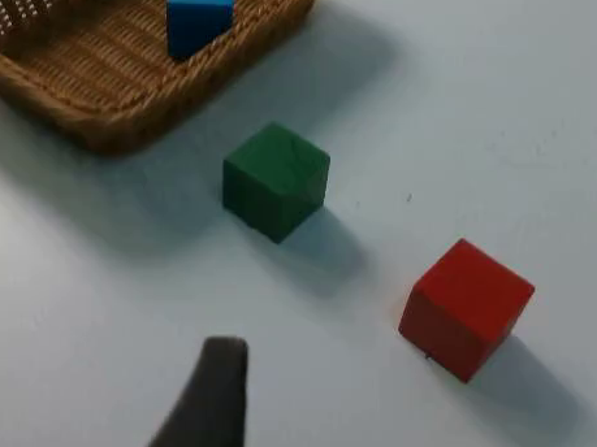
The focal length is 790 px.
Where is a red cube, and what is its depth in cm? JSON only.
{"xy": [464, 306], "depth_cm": 43.4}
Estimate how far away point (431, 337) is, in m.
0.46
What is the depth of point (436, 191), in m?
0.56
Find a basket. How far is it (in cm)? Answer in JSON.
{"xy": [113, 108], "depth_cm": 49.9}
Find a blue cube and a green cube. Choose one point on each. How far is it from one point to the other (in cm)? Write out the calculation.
Blue cube: at (199, 4), depth ≈ 58.4 cm
Green cube: at (275, 179), depth ≈ 48.9 cm
Difference across the image ≈ 13.9 cm
Depth difference = 58.4 - 48.9 = 9.5 cm
Distance = √(difference across the image² + depth difference²) = √(13.9² + 9.5²) = 16.8 cm
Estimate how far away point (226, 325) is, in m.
0.48
